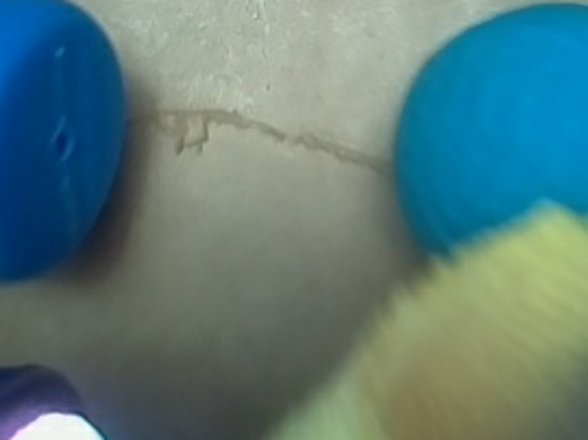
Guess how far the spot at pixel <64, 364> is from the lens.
It's 11.5 cm away.
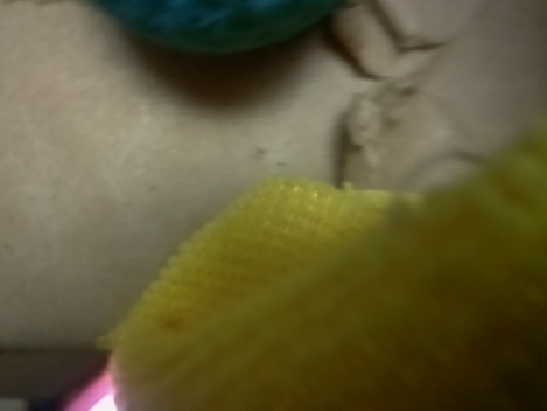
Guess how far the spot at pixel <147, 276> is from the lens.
It's 5.9 cm away.
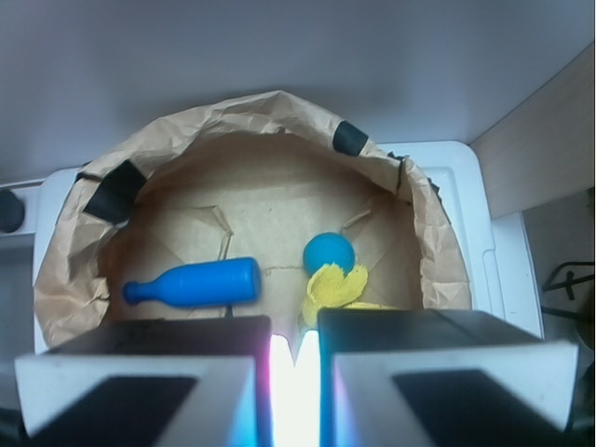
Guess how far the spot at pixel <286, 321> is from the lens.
It's 25.9 cm away.
